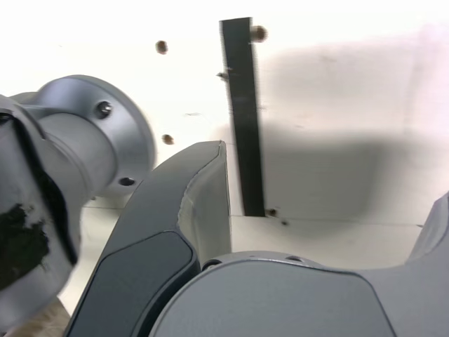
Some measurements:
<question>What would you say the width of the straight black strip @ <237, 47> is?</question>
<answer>~16 mm.</answer>
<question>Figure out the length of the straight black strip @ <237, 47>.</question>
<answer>~148 mm.</answer>
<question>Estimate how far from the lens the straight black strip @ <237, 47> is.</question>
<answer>~169 mm.</answer>
